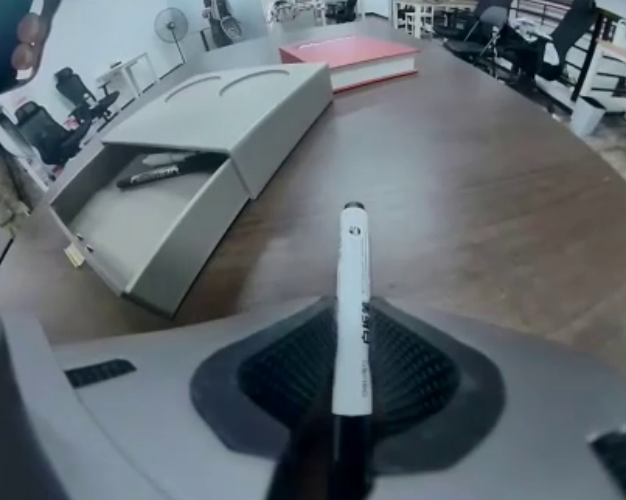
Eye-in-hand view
Q: distance between the black marker at pixel (156,171) and the spot at (171,146)?
Answer:
roughly 61 mm
What's the difference between how far the spot at (218,177) is and how far the white marker pen at pixel (350,291) is from the camera?
Answer:
roughly 37 mm
Please tell me whether the black marker at pixel (156,171) or the spot at (275,126) is farther from the camera.
Answer:
the black marker at pixel (156,171)
